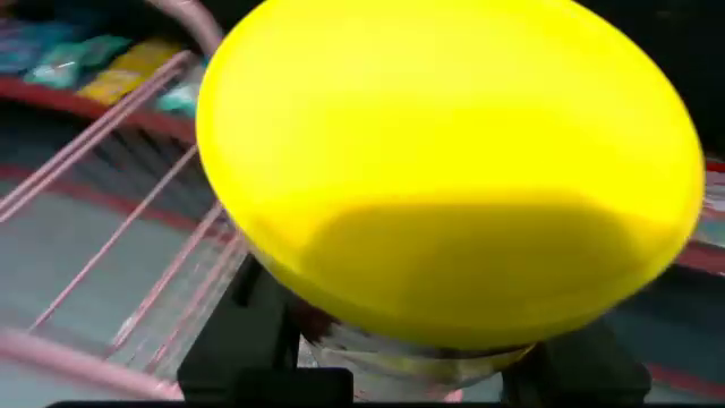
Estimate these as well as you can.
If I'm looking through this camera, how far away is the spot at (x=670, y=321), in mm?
Approximately 1002 millimeters
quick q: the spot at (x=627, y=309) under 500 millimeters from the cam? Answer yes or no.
No
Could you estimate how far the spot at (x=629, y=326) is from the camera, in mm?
Approximately 996 millimeters
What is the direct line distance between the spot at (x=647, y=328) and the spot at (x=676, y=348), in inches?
Approximately 3 inches
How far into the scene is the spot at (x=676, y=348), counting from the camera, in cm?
Approximately 97 centimeters
